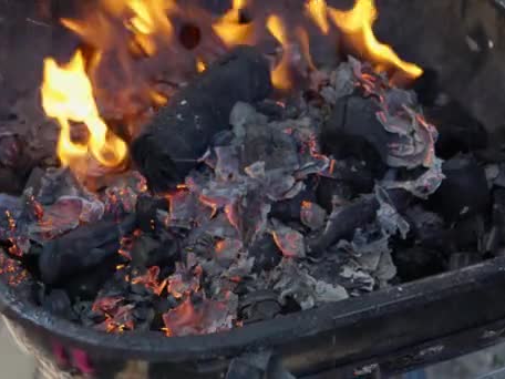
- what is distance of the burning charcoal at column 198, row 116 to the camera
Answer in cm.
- ~79.8 cm
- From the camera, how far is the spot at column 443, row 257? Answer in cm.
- ~76.3 cm
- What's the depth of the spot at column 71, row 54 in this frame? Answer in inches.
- ~33.6 in
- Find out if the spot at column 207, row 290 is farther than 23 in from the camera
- yes
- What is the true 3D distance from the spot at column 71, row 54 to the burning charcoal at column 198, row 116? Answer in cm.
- ~10.8 cm
